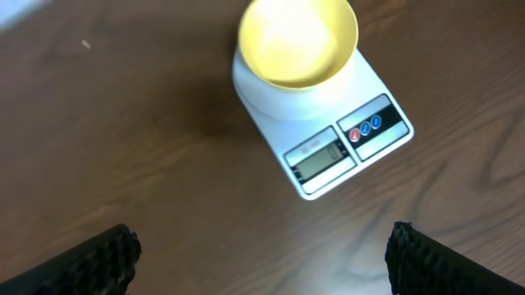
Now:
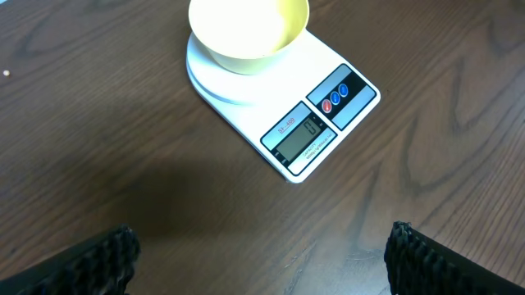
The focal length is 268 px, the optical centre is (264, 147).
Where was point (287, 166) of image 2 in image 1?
[302, 184]
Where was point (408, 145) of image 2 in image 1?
[426, 188]
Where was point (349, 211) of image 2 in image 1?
[348, 236]
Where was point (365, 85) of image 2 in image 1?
[400, 120]
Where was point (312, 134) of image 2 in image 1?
[332, 159]
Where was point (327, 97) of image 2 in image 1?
[357, 126]
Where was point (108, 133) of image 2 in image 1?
[158, 117]
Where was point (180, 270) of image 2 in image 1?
[197, 245]
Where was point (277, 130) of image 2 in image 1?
[301, 149]
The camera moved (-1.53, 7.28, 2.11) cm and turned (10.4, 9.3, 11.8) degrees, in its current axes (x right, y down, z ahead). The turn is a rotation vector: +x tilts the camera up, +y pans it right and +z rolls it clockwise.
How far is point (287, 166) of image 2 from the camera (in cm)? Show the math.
In image 1: (302, 184)
Lens distortion: small
With the camera's turn undone = (302, 184) rotated by (-10.4, -9.3, -11.8) degrees = (271, 230)
Disparity in y = 230 − 166 = 64 px
Pixels from centre = 230 − 147 = 83 px
Depth = (focal length × move down − pixels from centre × move ahead) ÷ disparity = (268 × 7.28 − 83 × 2.11) ÷ 64 = (1951.04 − 175.13) ÷ 64 = 1775.91 ÷ 64 = 27.7 cm
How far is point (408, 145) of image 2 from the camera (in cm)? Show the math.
In image 1: (426, 188)
Lens distortion: small
With the camera's turn undone = (426, 188) rotated by (-10.4, -9.3, -11.8) degrees = (385, 205)
Disparity in y = 205 − 145 = 60 px
Pixels from centre = 205 − 147 = 58 px
Depth = (focal length × move down − pixels from centre × move ahead) ÷ disparity = (268 × 7.28 − 58 × 2.11) ÷ 60 = (1951.04 − 122.38) ÷ 60 = 1828.66 ÷ 60 = 30.5 cm
